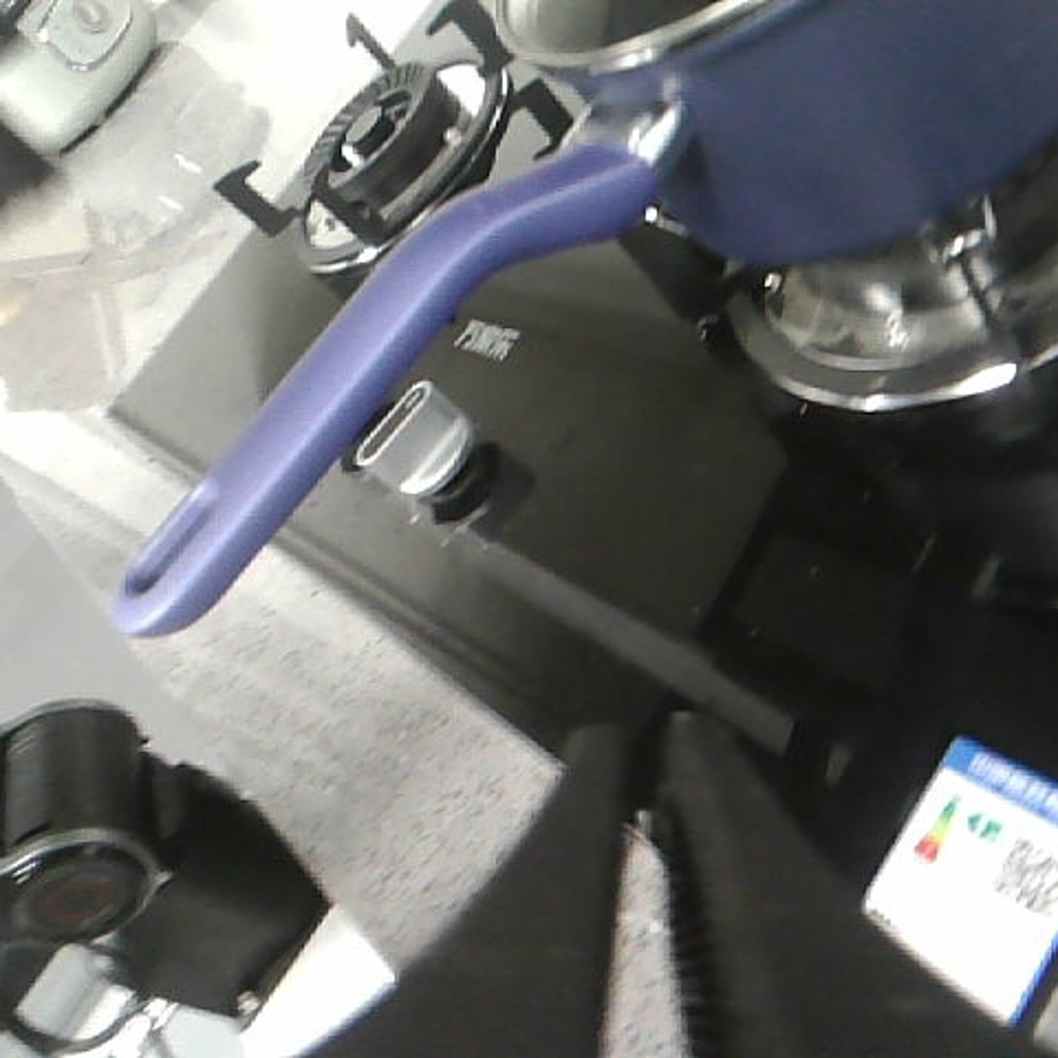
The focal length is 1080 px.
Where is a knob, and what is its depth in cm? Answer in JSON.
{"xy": [415, 441], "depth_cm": 45.3}
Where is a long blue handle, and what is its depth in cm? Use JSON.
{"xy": [384, 355], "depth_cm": 26.1}
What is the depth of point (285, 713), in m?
0.46
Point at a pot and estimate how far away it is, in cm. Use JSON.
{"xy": [889, 113], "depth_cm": 26.7}
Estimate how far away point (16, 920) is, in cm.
39.2
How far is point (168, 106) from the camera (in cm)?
115.4
